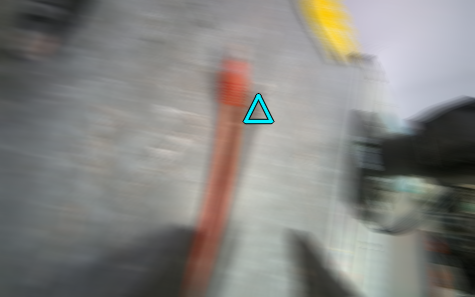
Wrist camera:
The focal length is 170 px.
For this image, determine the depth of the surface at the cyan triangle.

14.4cm

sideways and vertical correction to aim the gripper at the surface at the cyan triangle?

1.7cm to the right, 5.1cm up

